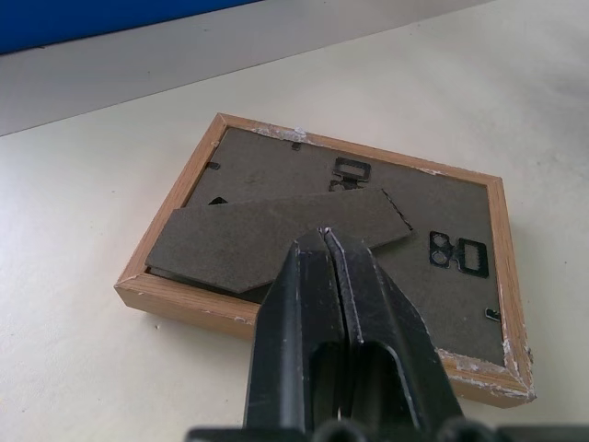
(1) Guess how far the fold-out stand at [276, 238] is from the lens. Report lengths in cm. A rough figure will do. Spell it out.
Solution: Fifteen centimetres.
(2) Which one's further back, the point at [308, 281] or the point at [544, 261]?
Solution: The point at [544, 261].
(3) Quick one: the point at [552, 339] or the point at [542, 249], which is farther out from the camera?
Solution: The point at [542, 249].
(4) what depth is the point at [505, 271] at
Report lengths in cm. A rough figure will do. Spell it out.
Solution: Sixteen centimetres.
